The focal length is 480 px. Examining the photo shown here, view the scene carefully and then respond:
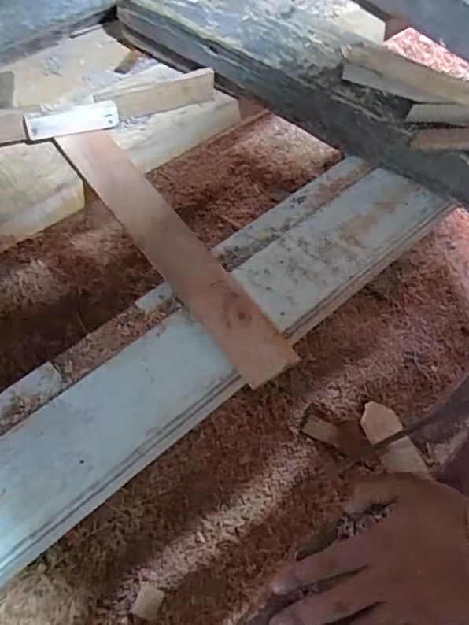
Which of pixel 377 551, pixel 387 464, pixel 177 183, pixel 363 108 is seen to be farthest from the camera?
pixel 177 183

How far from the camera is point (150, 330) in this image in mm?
490

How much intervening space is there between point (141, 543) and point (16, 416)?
0.421 m

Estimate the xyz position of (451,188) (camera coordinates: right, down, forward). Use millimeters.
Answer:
(251, -144, 561)

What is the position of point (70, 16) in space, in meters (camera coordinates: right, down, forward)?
(-0.235, -0.424, 0.693)

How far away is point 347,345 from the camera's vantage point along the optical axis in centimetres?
96.5

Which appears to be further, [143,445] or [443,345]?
[443,345]

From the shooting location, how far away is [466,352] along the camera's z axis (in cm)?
102.2

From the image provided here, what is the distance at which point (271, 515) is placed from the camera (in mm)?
817

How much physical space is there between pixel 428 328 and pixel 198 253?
2.140 feet

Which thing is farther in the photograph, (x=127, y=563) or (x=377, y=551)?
(x=127, y=563)

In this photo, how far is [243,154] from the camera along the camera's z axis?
1161 millimetres

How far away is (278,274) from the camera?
1.735 ft

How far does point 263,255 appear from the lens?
54.2cm

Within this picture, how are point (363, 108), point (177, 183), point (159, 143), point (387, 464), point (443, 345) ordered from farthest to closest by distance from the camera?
1. point (177, 183)
2. point (443, 345)
3. point (159, 143)
4. point (363, 108)
5. point (387, 464)

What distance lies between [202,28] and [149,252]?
0.295 metres

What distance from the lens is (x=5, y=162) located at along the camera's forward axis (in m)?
0.575

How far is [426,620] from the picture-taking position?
0.374 meters

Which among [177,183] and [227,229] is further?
[177,183]

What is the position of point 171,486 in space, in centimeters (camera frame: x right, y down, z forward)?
(-10.3, 28.3, 78.6)

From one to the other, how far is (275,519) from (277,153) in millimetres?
797

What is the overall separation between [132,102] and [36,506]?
0.467 m

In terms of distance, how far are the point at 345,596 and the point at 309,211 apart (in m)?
0.394
